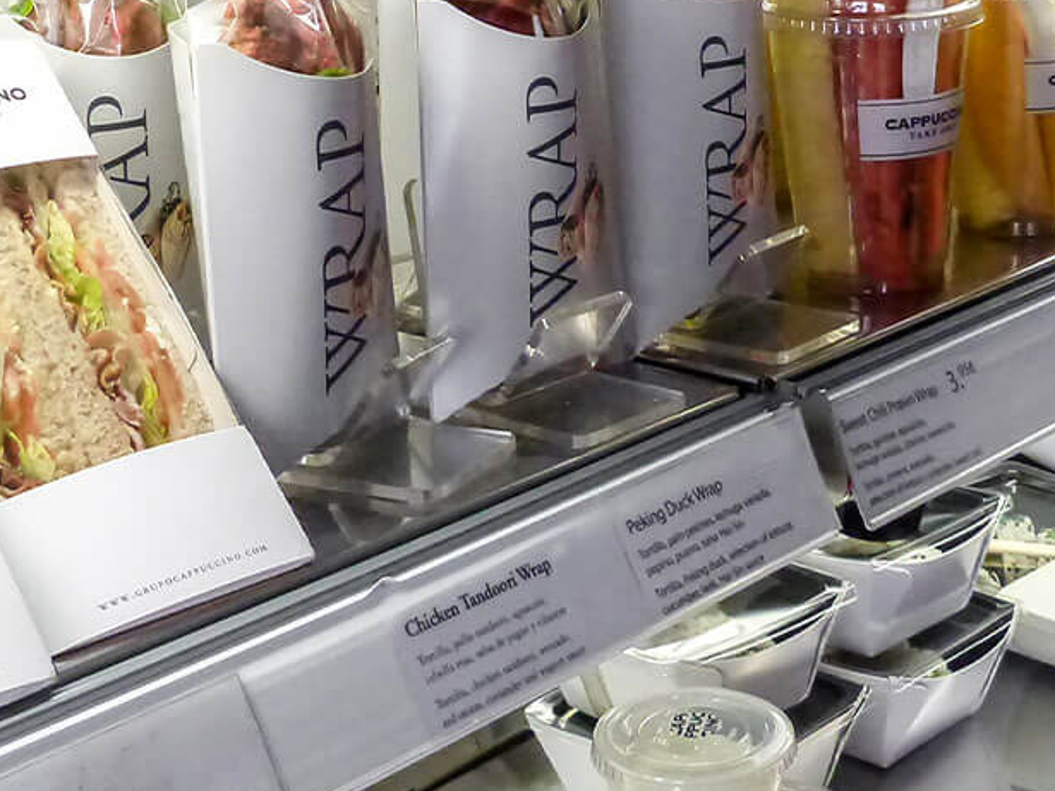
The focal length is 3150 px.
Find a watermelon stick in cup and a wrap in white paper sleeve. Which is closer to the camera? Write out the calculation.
Watermelon stick in cup: pixel (868, 98), depth ≈ 121.0 cm
Wrap in white paper sleeve: pixel (287, 241), depth ≈ 101.3 cm
Depths: 101.3 < 121.0
Closer: wrap in white paper sleeve
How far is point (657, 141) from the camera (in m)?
1.14
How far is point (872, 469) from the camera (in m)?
1.10
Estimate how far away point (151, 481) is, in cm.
94.1
